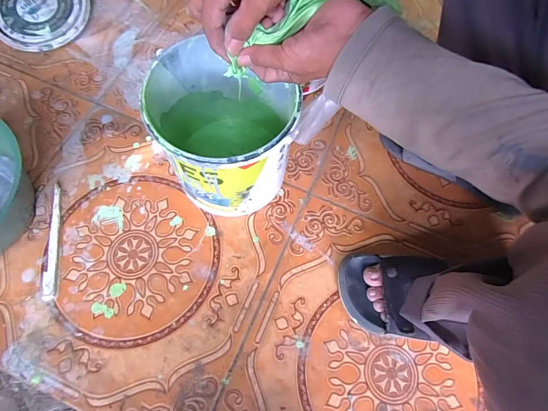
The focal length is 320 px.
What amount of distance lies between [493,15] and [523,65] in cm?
6.3

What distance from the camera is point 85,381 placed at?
420 millimetres

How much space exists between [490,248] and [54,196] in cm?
68.1

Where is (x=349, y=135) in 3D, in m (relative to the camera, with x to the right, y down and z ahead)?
(0.131, -0.122, 0.565)

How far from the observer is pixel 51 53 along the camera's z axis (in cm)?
60.2

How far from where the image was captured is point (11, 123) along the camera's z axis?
21.51 inches

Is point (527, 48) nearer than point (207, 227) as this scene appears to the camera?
Yes

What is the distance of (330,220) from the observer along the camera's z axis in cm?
51.3

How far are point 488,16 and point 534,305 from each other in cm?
37.6

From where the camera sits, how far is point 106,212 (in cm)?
50.1

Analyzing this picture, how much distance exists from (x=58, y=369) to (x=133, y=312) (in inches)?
4.44

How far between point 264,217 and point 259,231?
0.025 m

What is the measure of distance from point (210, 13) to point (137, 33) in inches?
16.98

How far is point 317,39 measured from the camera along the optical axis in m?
0.281

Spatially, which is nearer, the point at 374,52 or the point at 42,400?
the point at 374,52

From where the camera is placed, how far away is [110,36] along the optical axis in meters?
0.625

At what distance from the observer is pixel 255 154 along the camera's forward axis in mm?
341

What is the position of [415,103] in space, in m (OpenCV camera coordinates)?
(0.115, -0.082, 0.262)

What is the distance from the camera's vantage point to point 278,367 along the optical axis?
436 mm

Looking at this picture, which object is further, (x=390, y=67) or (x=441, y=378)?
(x=441, y=378)

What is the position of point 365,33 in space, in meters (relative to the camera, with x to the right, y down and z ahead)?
(0.075, -0.140, 0.265)

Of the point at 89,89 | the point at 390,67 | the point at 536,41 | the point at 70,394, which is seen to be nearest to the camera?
the point at 390,67

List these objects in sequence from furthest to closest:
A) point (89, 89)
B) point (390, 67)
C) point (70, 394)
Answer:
point (89, 89)
point (70, 394)
point (390, 67)
